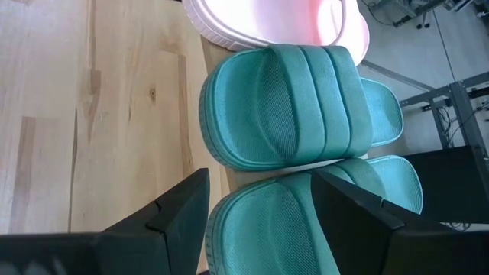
Prompt: Looking at the image, does the outer pink slide at pixel (x=241, y=24) sit to the right of the end effector? Reply YES or NO.
Response: NO

Prompt: Teleop question: on the wrist feed, do I drive up or down to aim at the outer pink slide at pixel (x=241, y=24)? Answer in a sentence.
Response: Going by the hand-eye camera, the hand must shift toward the outer pink slide at pixel (x=241, y=24) up.

Prompt: Please check if the fingers are aligned to the teal slide at pixel (x=265, y=240) within 1 in. Reply YES or NO.
Response: NO

Prompt: How far is the outer pink slide at pixel (x=241, y=24) in front of your fingers, counting only the gripper's forward direction? In inches, please. Answer in a sentence.
Response: Along where the gripper points, the separation between its tips and the outer pink slide at pixel (x=241, y=24) is 4.8 in.

